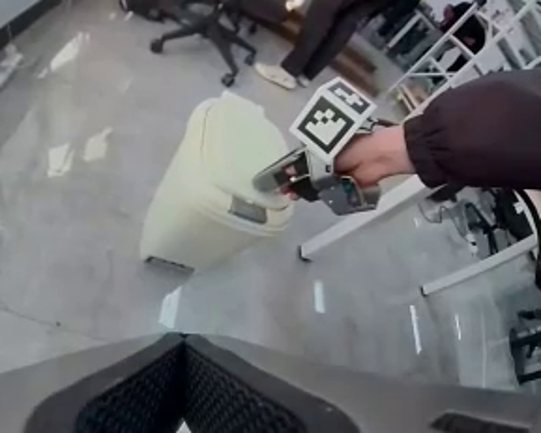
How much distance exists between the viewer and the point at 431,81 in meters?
3.174

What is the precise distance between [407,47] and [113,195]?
4585mm

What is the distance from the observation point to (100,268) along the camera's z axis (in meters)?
0.596

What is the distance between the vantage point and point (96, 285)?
1.887 feet

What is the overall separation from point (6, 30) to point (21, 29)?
119 millimetres

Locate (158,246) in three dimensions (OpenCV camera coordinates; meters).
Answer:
(-0.241, 0.069, 0.580)

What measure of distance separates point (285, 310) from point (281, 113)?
3.252ft

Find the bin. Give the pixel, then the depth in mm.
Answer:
(206, 190), 422 mm

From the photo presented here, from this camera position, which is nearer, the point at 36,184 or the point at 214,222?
the point at 214,222

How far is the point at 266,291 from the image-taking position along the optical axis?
887mm

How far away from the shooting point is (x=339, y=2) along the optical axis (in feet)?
4.245

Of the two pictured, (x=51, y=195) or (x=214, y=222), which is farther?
(x=51, y=195)

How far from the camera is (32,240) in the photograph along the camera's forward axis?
0.510m

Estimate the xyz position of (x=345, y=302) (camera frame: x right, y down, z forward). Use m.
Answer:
(0.288, 0.320, 1.087)

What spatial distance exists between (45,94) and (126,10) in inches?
32.45

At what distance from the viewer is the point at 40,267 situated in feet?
1.649

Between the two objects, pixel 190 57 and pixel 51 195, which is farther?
pixel 190 57

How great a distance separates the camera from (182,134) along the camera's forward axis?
95.9 cm
